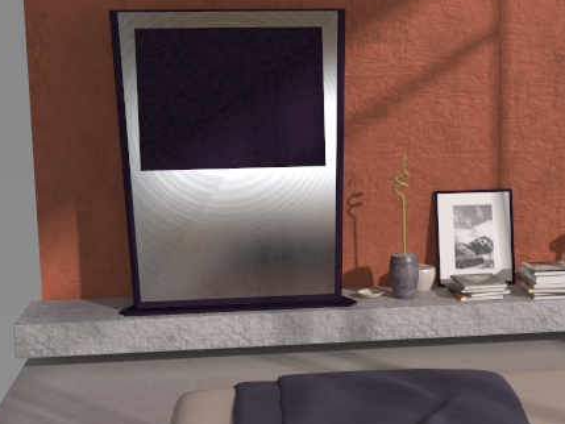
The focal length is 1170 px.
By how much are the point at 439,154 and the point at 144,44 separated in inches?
70.2

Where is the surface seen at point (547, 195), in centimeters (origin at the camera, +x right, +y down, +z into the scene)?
(155, -10, 676)

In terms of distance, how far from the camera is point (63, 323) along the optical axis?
6.14 meters

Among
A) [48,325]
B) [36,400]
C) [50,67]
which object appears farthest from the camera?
[50,67]

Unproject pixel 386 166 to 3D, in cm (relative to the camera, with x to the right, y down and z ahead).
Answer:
(60, -26, 669)

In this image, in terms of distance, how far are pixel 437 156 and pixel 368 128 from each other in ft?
1.43

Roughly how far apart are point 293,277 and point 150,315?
2.52ft

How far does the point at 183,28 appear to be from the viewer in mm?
6134

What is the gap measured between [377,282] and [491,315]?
804mm

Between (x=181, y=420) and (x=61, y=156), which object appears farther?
(x=61, y=156)

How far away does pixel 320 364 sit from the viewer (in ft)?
20.2

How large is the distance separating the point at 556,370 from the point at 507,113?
3.03 meters

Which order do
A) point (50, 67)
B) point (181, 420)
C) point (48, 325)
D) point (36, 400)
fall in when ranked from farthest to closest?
point (50, 67) > point (48, 325) > point (36, 400) > point (181, 420)

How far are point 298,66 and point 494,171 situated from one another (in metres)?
1.38

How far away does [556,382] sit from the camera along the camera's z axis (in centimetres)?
375

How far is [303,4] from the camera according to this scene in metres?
6.54

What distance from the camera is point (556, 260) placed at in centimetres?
682

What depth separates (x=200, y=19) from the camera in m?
6.14

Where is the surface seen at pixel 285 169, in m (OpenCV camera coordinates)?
(0.02, -0.23, 6.22)

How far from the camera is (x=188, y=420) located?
353 cm

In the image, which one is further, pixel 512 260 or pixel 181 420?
pixel 512 260

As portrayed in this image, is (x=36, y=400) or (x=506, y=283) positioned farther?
(x=506, y=283)

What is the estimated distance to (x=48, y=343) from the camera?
6146 mm
